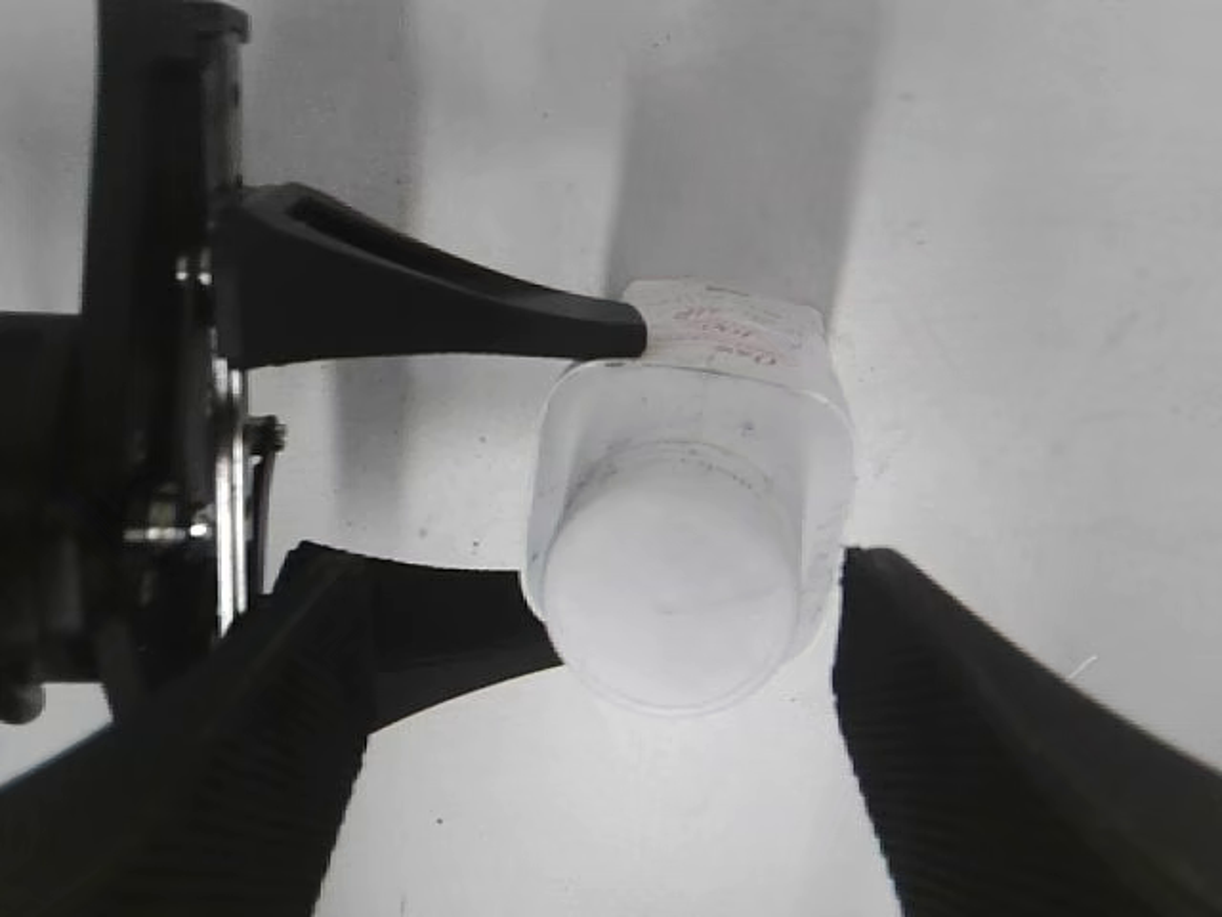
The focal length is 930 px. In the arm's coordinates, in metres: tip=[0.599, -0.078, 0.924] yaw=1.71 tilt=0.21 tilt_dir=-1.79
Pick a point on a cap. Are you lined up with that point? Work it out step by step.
Cap: at (667, 564)
Spot straight below the gripper: (623, 569)
Gap right in the image ≈ 0.006 m
Gap up in the image ≈ 0.002 m
Image right, in the arm's axes = (cos(yaw), sin(yaw)) = (cos(1.71), sin(1.71)) = (-0.139, 0.990)
Image up, in the arm's axes = (-sin(yaw), cos(yaw)) = (-0.990, -0.139)
Move = gap right · image right + gap up · image up = 0.006 · (-0.139, 0.990) + 0.002 · (-0.990, -0.139) = (-0.003, 0.006) m
Goal = tip + move = (0.599, -0.078) + (-0.003, 0.006) = (0.596, -0.072) m
Length of the move = √((-0.003)² + 0.006²) = 0.007 m
Lined up (within 0.02 m)? 0.007 < 0.02, so yes
